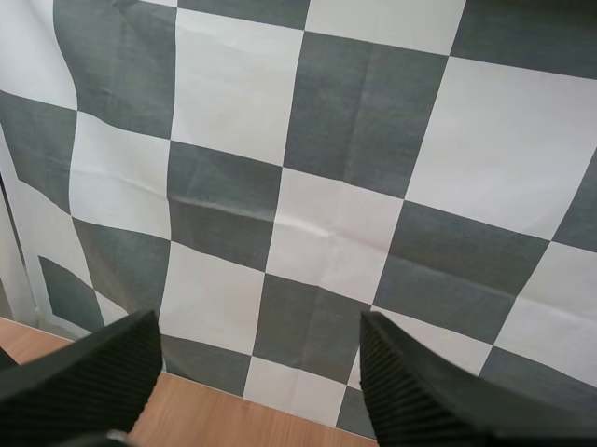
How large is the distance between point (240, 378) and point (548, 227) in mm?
488

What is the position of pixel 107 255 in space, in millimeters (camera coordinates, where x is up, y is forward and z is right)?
(-46, 578, -310)

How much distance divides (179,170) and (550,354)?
20.66 inches

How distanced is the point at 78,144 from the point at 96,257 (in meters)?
0.185

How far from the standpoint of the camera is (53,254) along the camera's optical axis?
0.660 meters

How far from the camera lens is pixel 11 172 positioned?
0.602 metres

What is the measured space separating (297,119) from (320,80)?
5.2 centimetres

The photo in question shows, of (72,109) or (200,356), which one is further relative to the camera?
(200,356)

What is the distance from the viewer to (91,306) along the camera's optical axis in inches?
26.80

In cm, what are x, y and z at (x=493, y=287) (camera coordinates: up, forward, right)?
(-7.1, 42.7, 23.0)

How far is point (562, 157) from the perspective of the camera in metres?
0.356

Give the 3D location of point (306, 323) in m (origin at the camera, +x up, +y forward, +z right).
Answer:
(-0.143, 0.535, 0.009)

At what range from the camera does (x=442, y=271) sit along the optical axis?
0.441m

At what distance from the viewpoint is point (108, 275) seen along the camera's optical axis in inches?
23.52

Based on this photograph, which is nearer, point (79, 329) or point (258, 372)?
point (258, 372)

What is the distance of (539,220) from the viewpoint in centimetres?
38.1

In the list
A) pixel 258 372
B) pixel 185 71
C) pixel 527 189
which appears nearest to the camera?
pixel 527 189

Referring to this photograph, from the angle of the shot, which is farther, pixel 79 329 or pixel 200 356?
pixel 79 329

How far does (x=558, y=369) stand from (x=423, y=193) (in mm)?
273

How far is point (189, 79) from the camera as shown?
1.468ft

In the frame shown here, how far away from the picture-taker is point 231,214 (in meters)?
0.502

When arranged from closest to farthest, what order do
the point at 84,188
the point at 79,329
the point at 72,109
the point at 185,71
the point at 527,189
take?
the point at 527,189 → the point at 185,71 → the point at 72,109 → the point at 84,188 → the point at 79,329

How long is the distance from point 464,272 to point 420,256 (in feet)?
0.176
